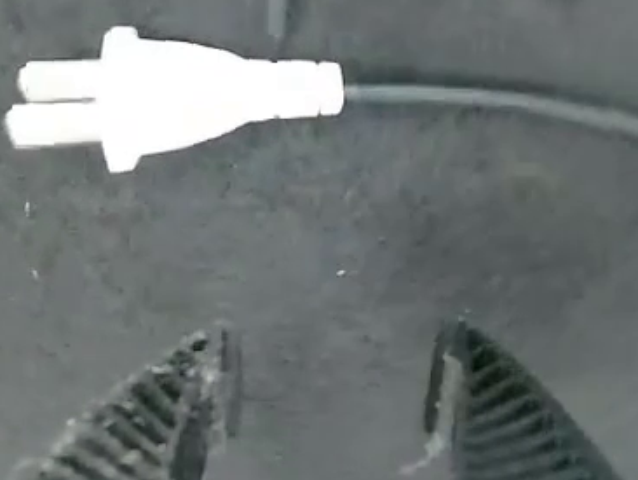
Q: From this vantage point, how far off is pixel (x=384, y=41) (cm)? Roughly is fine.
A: 14
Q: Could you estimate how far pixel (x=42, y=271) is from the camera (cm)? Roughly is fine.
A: 16
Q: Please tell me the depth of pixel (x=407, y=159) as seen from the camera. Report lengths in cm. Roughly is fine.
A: 15
